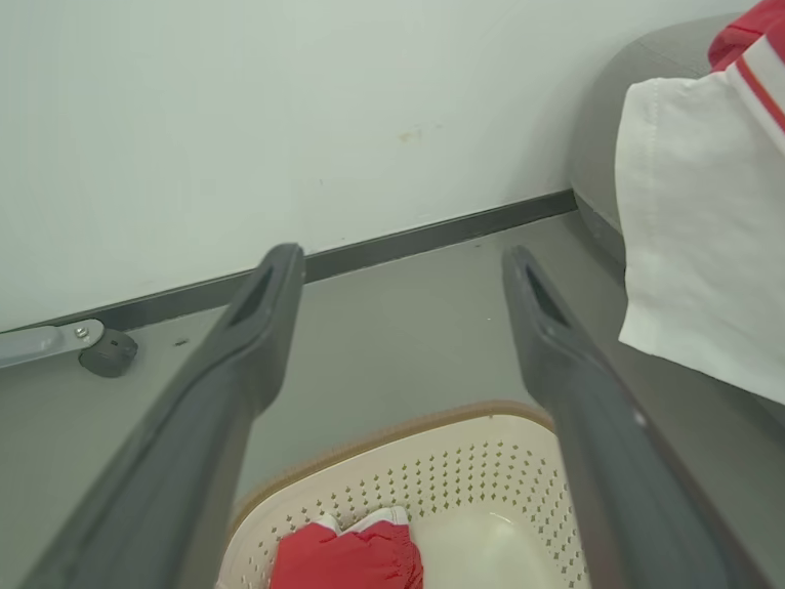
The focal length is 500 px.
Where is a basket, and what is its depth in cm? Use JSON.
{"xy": [462, 464], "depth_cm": 44.5}
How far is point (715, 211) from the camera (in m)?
0.218
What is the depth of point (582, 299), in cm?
70.4
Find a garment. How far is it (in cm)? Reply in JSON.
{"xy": [362, 559], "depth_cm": 40.6}
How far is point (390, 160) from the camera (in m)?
0.670
